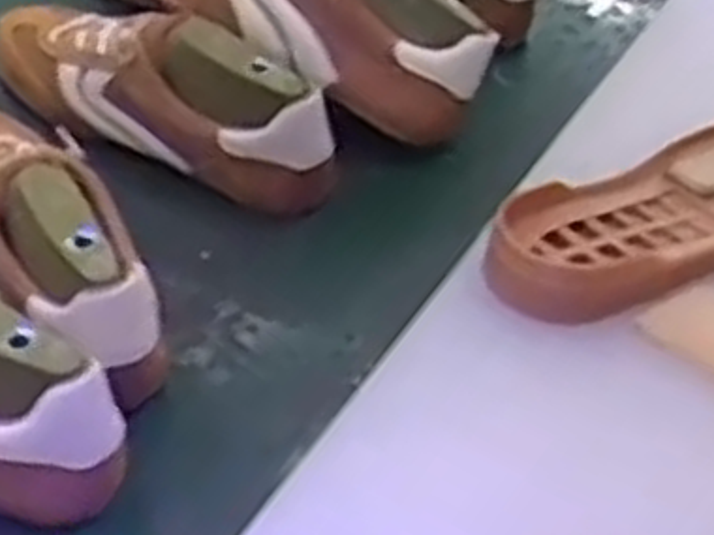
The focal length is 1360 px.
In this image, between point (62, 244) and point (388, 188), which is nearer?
point (62, 244)

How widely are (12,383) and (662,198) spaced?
1.235ft

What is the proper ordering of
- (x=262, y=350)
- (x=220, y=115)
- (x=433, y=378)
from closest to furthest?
(x=433, y=378), (x=262, y=350), (x=220, y=115)

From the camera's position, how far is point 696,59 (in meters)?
1.092

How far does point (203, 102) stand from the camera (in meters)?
0.820

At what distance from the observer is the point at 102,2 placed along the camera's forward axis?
1.038m

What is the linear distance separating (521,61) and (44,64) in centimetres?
34.4

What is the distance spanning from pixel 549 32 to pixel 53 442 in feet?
1.821

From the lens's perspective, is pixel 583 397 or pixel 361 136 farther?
pixel 361 136

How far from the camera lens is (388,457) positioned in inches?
25.09

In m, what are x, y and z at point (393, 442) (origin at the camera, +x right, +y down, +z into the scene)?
(0.017, 0.082, 0.640)

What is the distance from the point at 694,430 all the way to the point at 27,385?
1.023ft

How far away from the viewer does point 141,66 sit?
828mm

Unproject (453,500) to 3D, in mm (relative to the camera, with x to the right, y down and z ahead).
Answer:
(46, 110, 645)

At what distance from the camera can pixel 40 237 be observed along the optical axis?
26.92 inches

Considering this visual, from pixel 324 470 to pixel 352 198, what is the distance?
0.276 meters

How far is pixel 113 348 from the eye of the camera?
0.666 m

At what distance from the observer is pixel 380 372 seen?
0.653m

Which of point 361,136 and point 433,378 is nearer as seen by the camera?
point 433,378

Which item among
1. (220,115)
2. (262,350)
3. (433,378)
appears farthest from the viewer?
(220,115)

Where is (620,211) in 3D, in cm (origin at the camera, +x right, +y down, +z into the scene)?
(14.4, -3.1, 75.1)

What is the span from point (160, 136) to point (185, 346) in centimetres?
17.0

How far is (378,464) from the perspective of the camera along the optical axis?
0.632 metres
